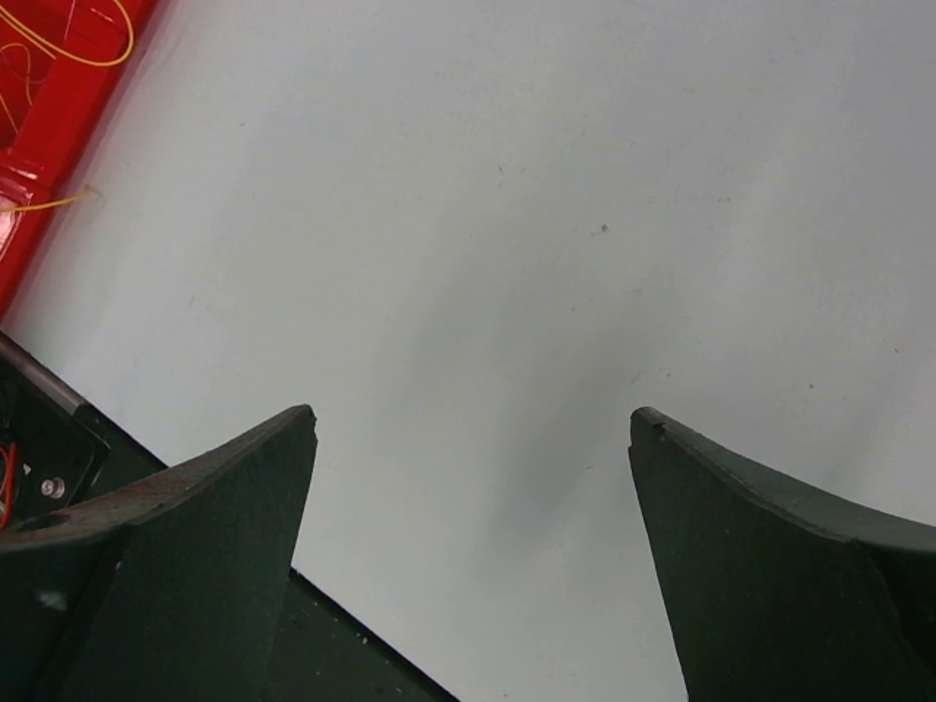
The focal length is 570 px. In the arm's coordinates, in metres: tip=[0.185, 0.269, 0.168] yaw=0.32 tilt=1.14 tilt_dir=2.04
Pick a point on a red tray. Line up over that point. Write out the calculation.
Red tray: at (40, 152)
Where the gripper would land: (565, 451)
Gap right in the image ~ -0.337 m
Gap up in the image ~ 0.204 m
Image right, in the arm's axes = (cos(yaw), sin(yaw)) = (cos(0.32), sin(0.32)) = (0.949, 0.315)
Image up, in the arm's axes = (-sin(yaw), cos(yaw)) = (-0.315, 0.949)
Move = gap right * image right + gap up * image up = -0.337 * (0.949, 0.315) + 0.204 * (-0.315, 0.949) = (-0.384, 0.087) m
Target = tip + move = (0.185, 0.269) + (-0.384, 0.087) = (-0.199, 0.356) m
Distance to move = sqrt((-0.384)**2 + 0.087**2) = 0.394 m
Lined up already (within 0.02 m)? 0.394 >= 0.02, so no
